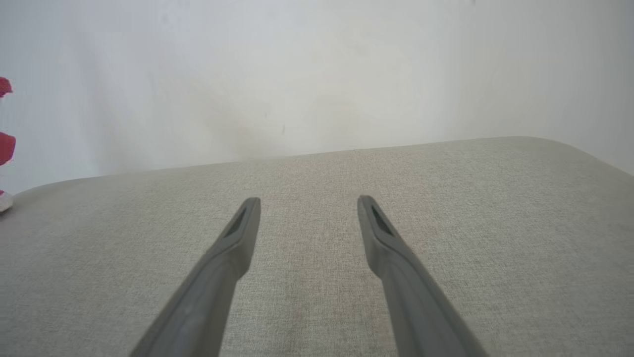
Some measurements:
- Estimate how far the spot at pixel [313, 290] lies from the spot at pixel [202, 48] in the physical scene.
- 53.2 cm
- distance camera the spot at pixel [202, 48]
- 48.1 cm
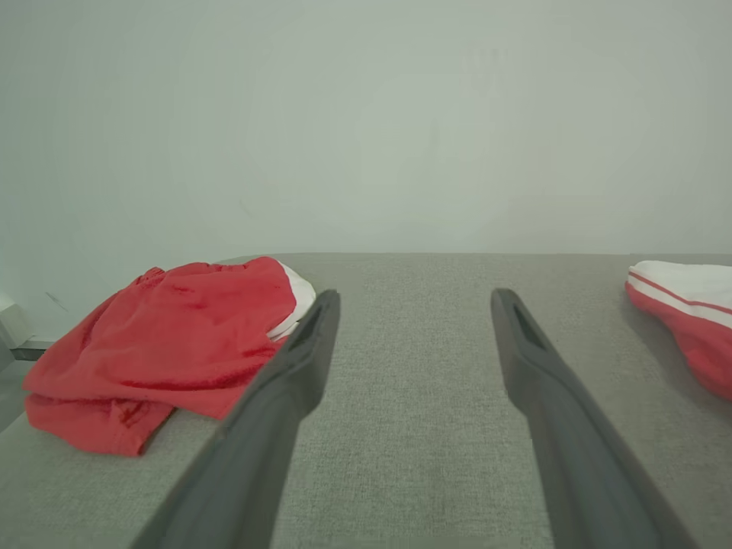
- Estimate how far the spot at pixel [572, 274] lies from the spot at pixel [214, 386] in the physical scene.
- 37.4 cm
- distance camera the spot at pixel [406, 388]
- 26.5 cm
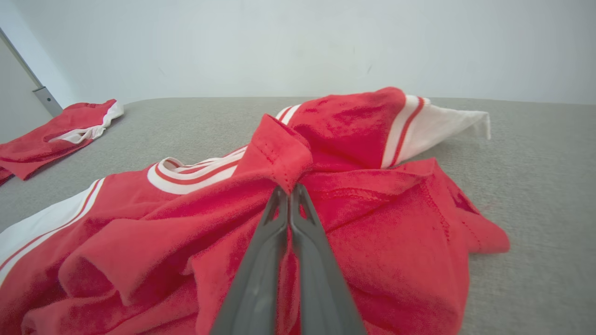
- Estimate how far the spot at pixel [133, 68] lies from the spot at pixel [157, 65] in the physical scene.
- 10.1 cm
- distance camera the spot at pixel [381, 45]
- 44.7 cm
